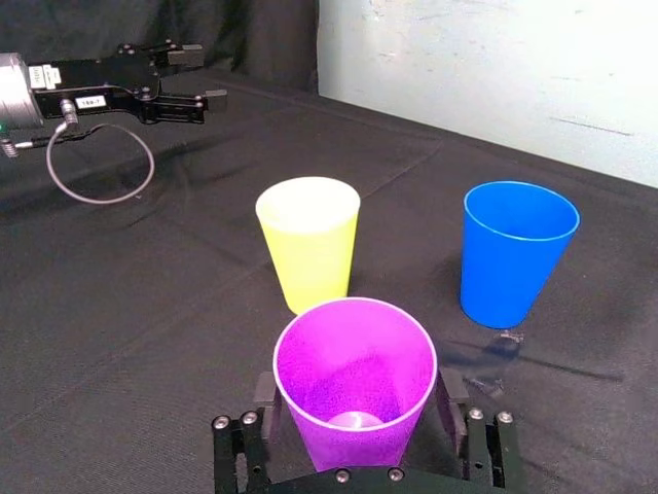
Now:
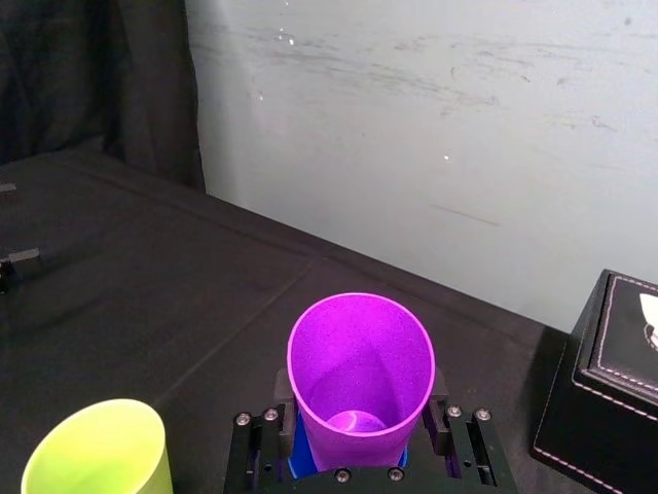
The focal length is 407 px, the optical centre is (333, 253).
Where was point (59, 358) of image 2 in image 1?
[229, 198]
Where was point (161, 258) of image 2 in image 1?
[300, 140]
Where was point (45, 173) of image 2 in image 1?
[188, 85]
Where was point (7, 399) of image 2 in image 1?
[196, 219]
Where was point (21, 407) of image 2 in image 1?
[207, 224]
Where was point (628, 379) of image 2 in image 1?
out of view
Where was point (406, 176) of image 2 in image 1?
[526, 88]
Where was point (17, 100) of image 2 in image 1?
[169, 19]
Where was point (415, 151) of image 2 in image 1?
[540, 59]
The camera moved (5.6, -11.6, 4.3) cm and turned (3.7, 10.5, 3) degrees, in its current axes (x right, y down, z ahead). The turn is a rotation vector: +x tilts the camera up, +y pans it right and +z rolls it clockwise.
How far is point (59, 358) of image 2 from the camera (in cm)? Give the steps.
In image 1: (229, 198)
Lens distortion: small
With the camera's turn undone = (229, 198) rotated by (-3.7, -10.5, -3) degrees = (143, 230)
Disparity in y = 230 − 358 = -128 px
Pixels from centre = 230 − 253 = -23 px
Depth = (focal length × move down − pixels from centre × move ahead) ÷ disparity = (407 × (-11.6) − (-23) × 4.3) ÷ (-128) = (-4721.2 − (-98.9)) ÷ (-128) = -4622.3 ÷ (-128) = 36.1 cm
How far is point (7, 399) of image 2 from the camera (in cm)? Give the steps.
In image 1: (196, 219)
Lens distortion: small
With the camera's turn undone = (196, 219) rotated by (-3.7, -10.5, -3) degrees = (106, 254)
Disparity in y = 254 − 399 = -145 px
Pixels from centre = 254 − 253 = 1 px
Depth = (focal length × move down − pixels from centre × move ahead) ÷ disparity = (407 × (-11.6) − 1 × 4.3) ÷ (-145) = (-4721.2 − 4.3) ÷ (-145) = -4725.5 ÷ (-145) = 32.6 cm
